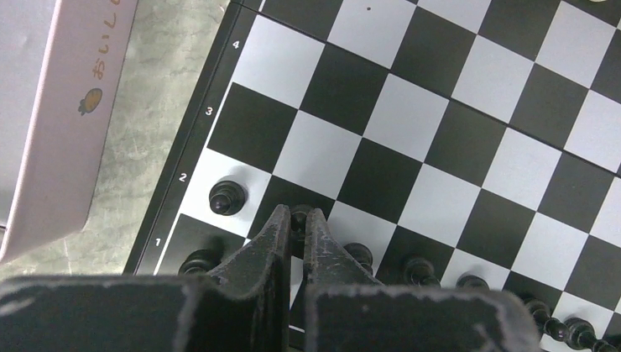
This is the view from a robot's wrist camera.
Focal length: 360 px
From the lens, the spot at pixel [589, 30] is about 16.9 centimeters away.
From the viewpoint of this photo, the spot at pixel [109, 103] is 17.0 centimeters away.
In the real scene, the spot at pixel [576, 265] and the spot at pixel [589, 30] are separated by 11.6 centimeters, point to point.
